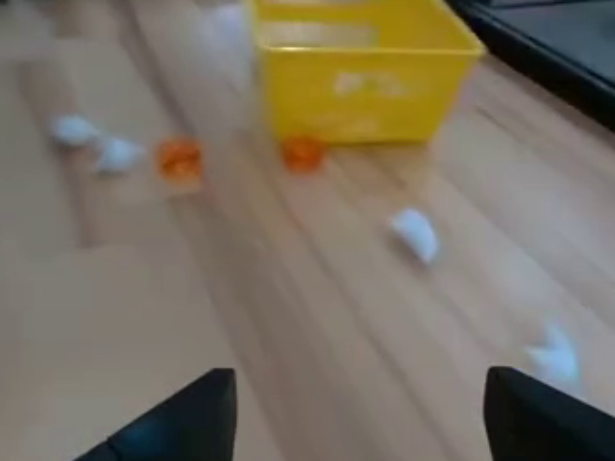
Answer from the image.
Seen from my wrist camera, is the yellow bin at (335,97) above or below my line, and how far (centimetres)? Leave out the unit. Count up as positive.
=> +4
